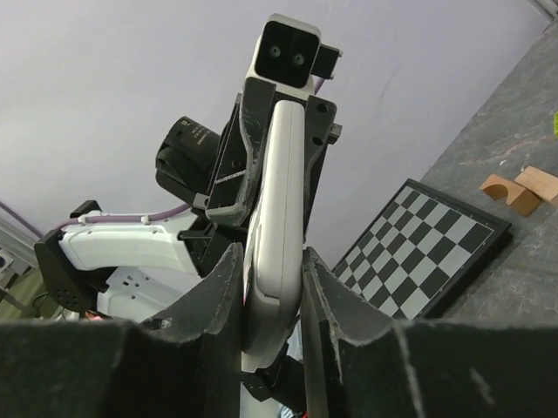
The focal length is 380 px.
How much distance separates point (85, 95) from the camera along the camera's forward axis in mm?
746

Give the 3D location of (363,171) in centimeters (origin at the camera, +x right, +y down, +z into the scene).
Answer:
(17.5, -7.9, 78.3)

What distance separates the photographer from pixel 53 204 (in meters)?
0.795

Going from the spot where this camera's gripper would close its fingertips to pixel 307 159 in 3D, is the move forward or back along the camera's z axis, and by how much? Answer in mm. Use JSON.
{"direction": "forward", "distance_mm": 66}

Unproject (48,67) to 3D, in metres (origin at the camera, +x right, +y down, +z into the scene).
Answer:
(-0.452, -0.278, 0.733)

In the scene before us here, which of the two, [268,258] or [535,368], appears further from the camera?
[268,258]

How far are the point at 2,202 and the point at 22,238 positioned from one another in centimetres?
8.8

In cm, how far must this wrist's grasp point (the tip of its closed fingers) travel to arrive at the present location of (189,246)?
24.8

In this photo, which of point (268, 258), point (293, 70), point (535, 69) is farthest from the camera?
point (535, 69)

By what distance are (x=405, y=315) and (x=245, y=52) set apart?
55.7 cm

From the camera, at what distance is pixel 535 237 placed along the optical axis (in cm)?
38.9

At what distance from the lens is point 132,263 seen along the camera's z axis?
0.434 metres

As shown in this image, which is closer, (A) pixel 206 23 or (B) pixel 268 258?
(B) pixel 268 258

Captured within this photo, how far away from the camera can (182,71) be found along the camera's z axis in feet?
2.417

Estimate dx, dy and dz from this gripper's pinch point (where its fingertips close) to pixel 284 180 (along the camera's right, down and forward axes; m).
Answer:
(0.004, -0.028, -0.004)

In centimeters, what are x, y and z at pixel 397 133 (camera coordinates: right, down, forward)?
(24.1, -15.4, 76.7)

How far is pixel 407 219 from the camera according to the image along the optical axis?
61.0 centimetres

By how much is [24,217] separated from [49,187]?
0.294 ft

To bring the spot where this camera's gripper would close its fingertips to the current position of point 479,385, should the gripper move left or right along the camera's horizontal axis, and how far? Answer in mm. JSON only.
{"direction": "right", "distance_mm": 18}

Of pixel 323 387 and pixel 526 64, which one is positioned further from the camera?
pixel 526 64

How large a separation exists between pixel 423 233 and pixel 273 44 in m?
0.377

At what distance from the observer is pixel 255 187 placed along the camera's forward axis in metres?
0.201

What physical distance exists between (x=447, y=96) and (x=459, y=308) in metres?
0.493

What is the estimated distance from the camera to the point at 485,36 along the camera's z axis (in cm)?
72.8

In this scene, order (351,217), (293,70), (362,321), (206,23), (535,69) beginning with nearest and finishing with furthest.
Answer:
1. (362,321)
2. (293,70)
3. (535,69)
4. (206,23)
5. (351,217)

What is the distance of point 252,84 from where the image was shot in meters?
0.253

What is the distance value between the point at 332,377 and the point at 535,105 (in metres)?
0.618
